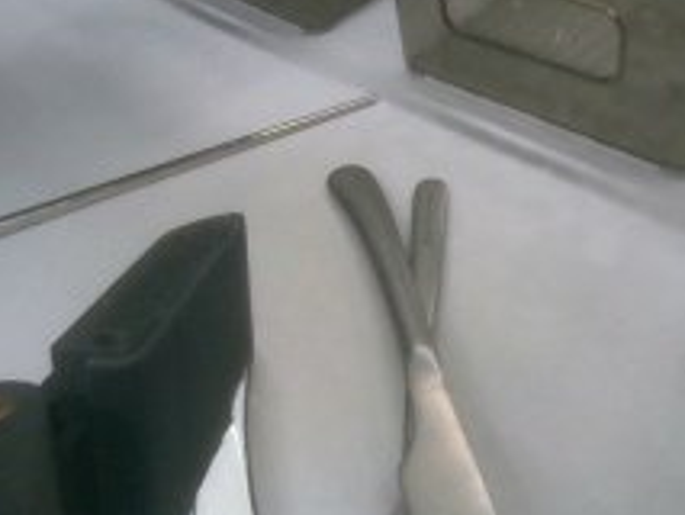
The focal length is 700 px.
point column 564, row 410 z-depth	20.1 centimeters
est. distance point column 564, row 410 to point column 590, row 43	13.1 centimeters
point column 410, row 233 z-depth	26.1 centimeters
point column 590, row 43 depth	24.1 centimeters
measured depth of point column 680, row 378	20.0 centimeters
point column 249, row 484 z-depth	20.7 centimeters
point column 229, row 152 depth from viewpoint	31.6 centimeters
